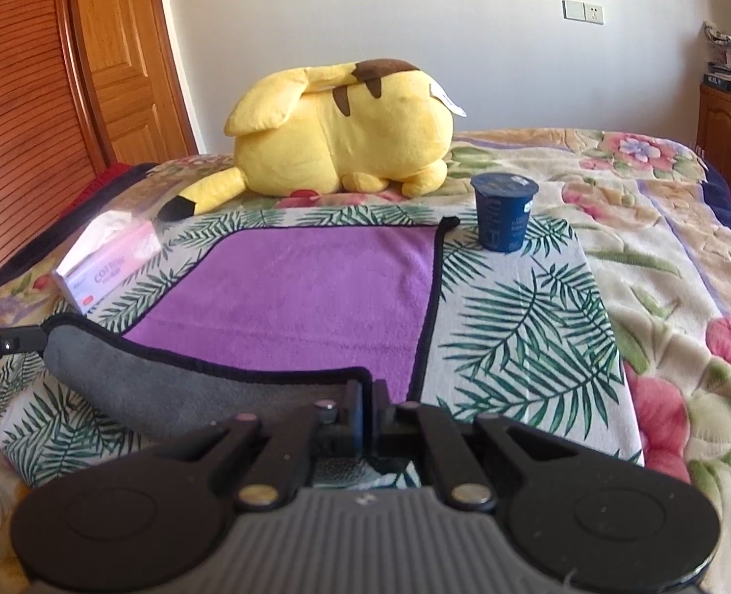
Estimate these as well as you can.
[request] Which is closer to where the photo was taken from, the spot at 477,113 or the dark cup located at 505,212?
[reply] The dark cup located at 505,212 sits closer.
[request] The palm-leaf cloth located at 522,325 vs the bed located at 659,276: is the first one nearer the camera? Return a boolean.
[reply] true
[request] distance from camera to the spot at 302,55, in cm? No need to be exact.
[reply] It's 129 cm away.
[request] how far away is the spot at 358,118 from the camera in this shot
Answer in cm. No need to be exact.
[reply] I'd say 49 cm.
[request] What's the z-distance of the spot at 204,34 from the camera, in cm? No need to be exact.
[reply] 128 cm from the camera.
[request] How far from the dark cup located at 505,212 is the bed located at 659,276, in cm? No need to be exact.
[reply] It's about 20 cm.
